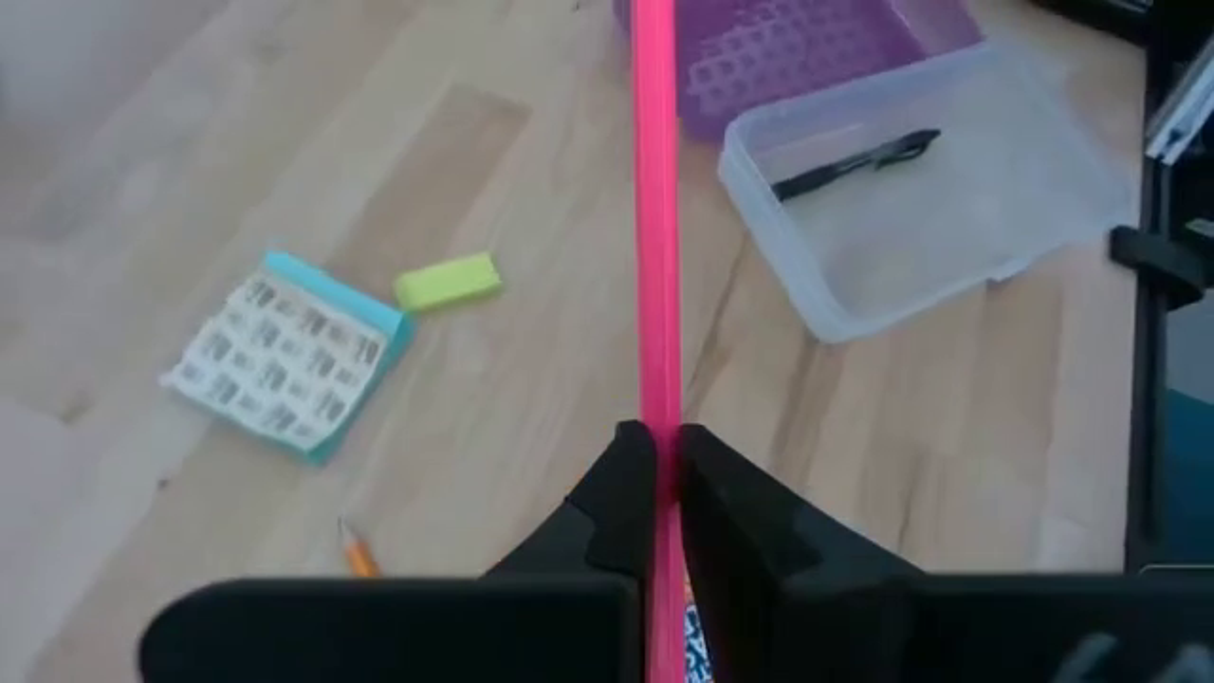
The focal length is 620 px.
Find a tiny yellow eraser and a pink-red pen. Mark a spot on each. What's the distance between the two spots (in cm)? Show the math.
Tiny yellow eraser: at (450, 283), depth ≈ 29.7 cm
Pink-red pen: at (655, 228), depth ≈ 10.2 cm
Offset in the image plane ≈ 8.6 cm
Depth offset = 29.7 − 10.2 = 19.5 cm
Distance = √(offset in the image plane² + depth offset²) = √(8.6² + 19.5²) = 21.3 cm
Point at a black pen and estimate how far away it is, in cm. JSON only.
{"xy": [854, 164], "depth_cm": 36.1}
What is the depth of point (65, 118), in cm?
30.8
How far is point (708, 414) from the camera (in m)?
0.297
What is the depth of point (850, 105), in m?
0.359
